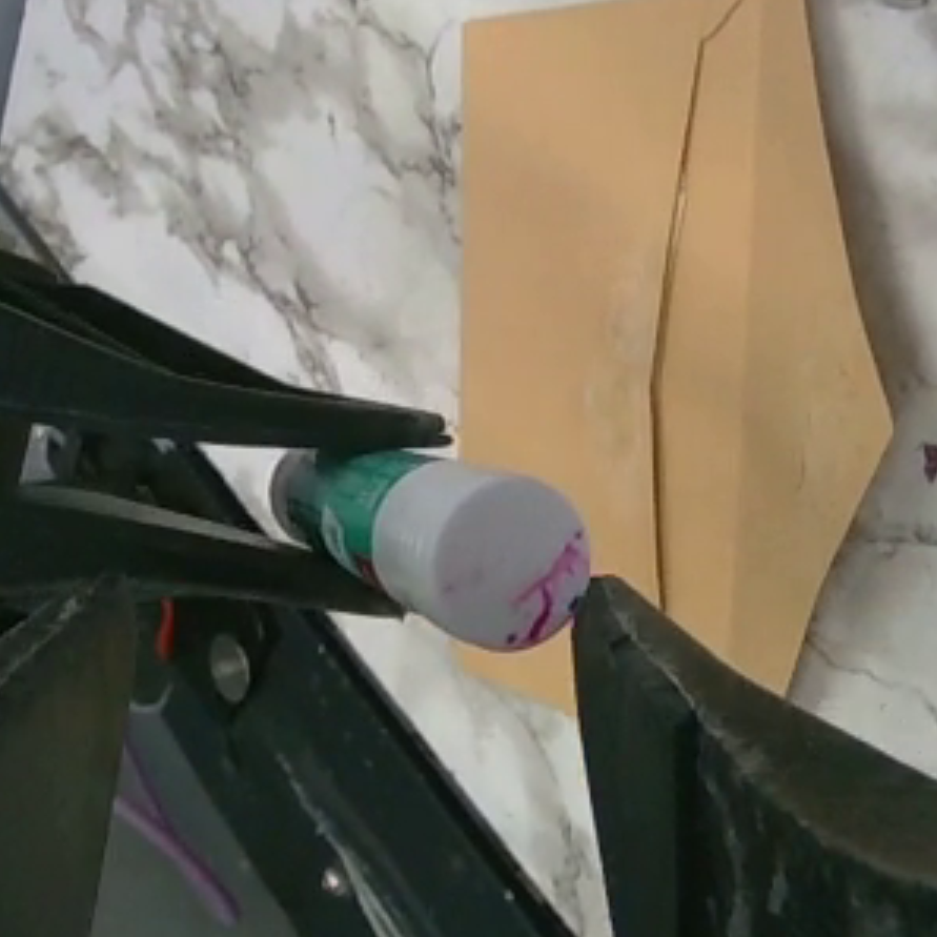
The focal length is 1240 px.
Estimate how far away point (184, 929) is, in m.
0.618
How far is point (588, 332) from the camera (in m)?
0.377
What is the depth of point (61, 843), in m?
0.114
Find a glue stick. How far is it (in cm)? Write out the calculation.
Pixel: (474, 550)
Opposite edges: (413, 609), (446, 458)
Apparent size = √((446 - 413)² + (609 - 458)²) = 155 px
Real size ≈ 1.8 cm
Depth = focal length · real size / apparent size = 1240 · 1.8 / 155 = 14.4 cm
